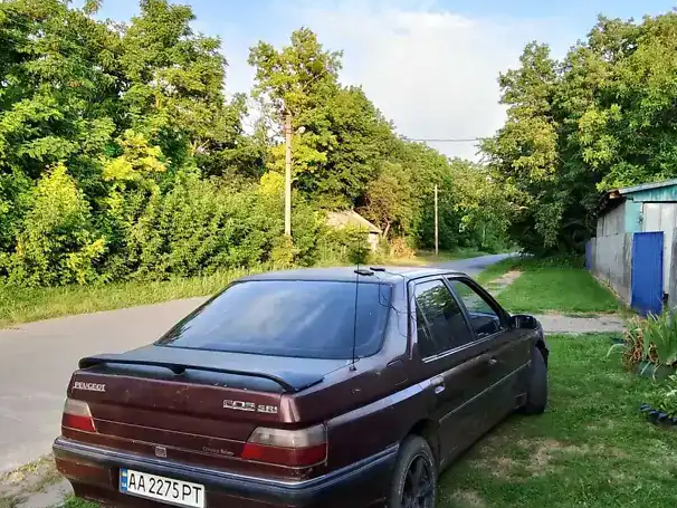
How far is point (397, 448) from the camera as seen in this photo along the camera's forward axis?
9.78ft

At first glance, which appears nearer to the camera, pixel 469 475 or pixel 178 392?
pixel 178 392

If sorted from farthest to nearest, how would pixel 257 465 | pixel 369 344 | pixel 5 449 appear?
pixel 5 449 → pixel 369 344 → pixel 257 465

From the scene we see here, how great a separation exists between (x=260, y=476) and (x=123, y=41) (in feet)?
97.4

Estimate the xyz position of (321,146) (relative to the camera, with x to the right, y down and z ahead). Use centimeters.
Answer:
(-120, -728, 4010)

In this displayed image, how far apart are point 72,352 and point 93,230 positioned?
915 centimetres

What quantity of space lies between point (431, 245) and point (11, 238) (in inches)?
1996

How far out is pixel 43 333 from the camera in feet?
34.9

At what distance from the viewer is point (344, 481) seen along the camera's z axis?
2.61 m

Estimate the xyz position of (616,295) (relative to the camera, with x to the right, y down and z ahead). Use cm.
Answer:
(755, 112, 1662)

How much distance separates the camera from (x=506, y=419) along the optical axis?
5.34m

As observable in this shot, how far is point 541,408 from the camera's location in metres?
5.48

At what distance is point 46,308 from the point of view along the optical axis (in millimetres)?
12999

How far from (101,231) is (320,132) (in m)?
22.9

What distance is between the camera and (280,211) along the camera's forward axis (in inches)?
1147

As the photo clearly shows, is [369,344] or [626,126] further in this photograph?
[626,126]

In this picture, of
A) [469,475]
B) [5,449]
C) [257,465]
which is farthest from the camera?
[5,449]

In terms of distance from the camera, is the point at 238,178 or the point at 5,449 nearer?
the point at 5,449

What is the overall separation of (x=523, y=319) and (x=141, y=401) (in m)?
3.49

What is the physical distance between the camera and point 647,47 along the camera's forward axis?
26020 millimetres

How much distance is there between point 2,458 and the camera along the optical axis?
4.66 m

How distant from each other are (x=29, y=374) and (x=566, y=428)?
638 cm

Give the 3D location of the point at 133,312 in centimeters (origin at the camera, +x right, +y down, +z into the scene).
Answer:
(-499, 141, 1414)
